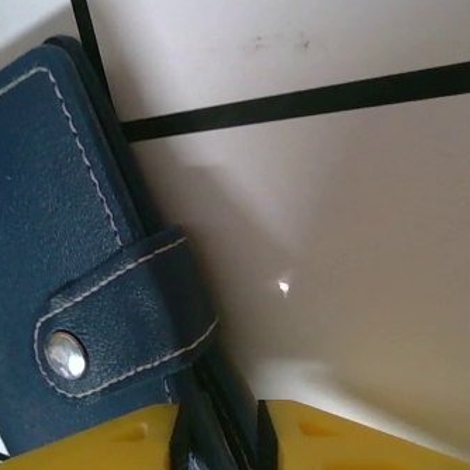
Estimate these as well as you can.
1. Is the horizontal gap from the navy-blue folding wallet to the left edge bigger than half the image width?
No.
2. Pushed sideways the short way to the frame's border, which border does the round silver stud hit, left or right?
Left.
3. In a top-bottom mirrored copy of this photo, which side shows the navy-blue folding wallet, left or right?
Left.
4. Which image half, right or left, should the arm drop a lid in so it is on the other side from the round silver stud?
Right.
